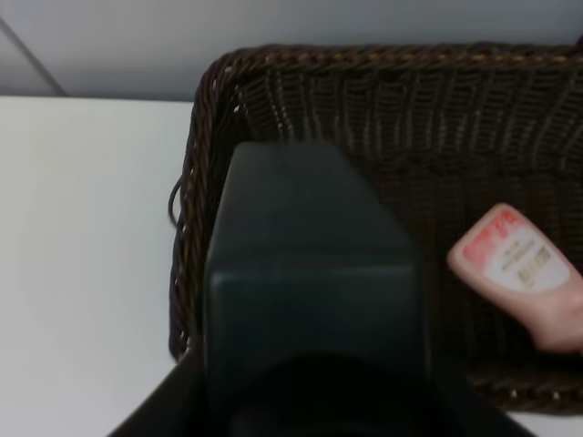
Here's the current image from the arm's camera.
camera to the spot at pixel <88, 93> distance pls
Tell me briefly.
Looks like 52.1 cm.
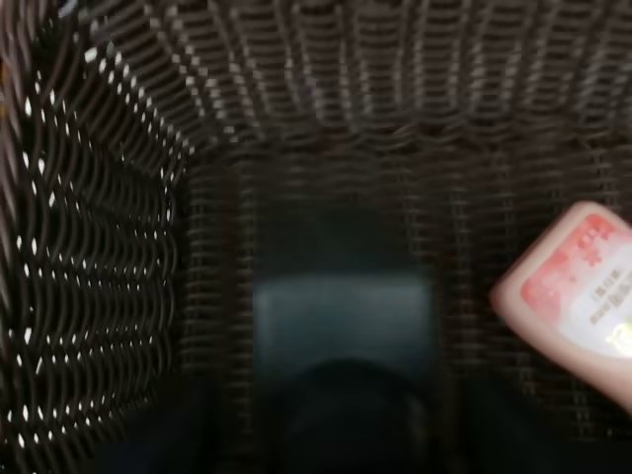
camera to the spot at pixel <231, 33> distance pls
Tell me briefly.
Looks like 25.3 cm.
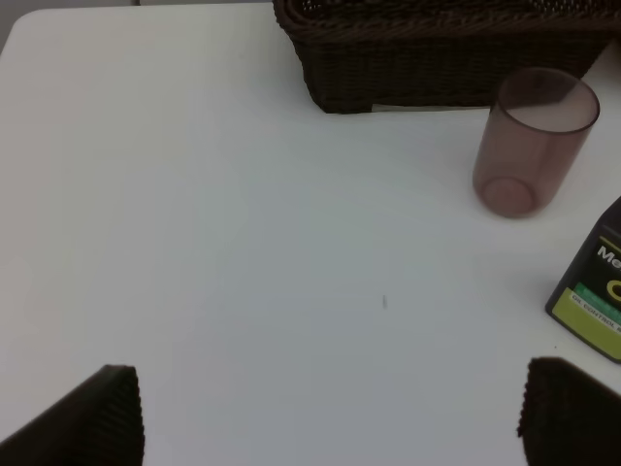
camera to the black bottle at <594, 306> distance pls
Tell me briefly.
Looks like 37.8 cm.
